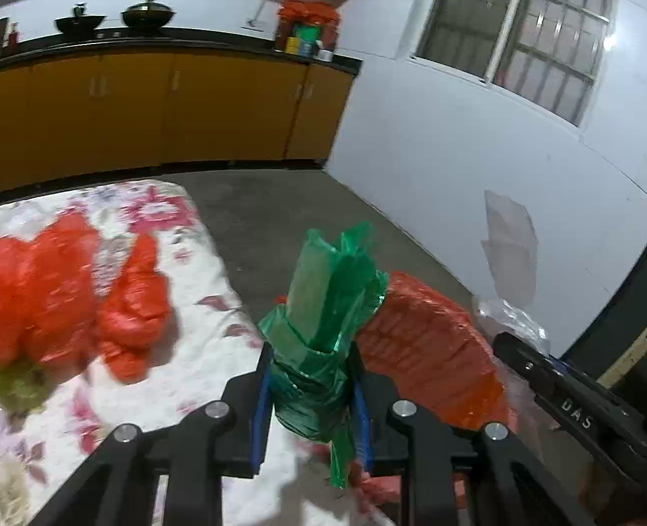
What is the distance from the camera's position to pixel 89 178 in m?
1.26

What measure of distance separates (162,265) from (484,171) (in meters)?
1.47

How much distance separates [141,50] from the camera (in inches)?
40.03

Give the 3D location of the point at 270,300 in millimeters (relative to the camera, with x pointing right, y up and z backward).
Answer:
(-184, -128, -1054)

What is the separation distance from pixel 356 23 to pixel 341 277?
235.7 cm

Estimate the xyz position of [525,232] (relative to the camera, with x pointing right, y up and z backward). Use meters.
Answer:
(0.126, 0.020, -0.161)

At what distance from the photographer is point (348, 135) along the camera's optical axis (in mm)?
1982

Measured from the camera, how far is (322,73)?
66.16 inches

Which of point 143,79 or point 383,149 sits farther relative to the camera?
point 383,149

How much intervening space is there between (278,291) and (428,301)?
0.76 metres

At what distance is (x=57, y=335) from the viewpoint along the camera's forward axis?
160 millimetres

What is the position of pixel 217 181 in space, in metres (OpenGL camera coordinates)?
(-0.596, 0.467, -1.639)

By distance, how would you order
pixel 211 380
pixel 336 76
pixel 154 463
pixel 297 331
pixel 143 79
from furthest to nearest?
pixel 336 76
pixel 143 79
pixel 211 380
pixel 297 331
pixel 154 463

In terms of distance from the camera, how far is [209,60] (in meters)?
1.26

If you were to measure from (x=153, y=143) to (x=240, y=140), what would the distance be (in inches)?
20.58

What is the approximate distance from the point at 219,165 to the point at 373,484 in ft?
6.34

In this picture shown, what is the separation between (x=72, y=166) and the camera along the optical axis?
1.13 metres

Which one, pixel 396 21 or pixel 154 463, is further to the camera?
pixel 396 21

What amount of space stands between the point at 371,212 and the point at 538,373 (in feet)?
5.87

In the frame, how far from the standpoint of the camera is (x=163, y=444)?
6.2 centimetres

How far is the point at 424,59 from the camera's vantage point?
1.46 metres

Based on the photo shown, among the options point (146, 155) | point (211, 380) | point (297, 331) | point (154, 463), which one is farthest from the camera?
point (146, 155)

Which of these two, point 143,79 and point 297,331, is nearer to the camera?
point 297,331
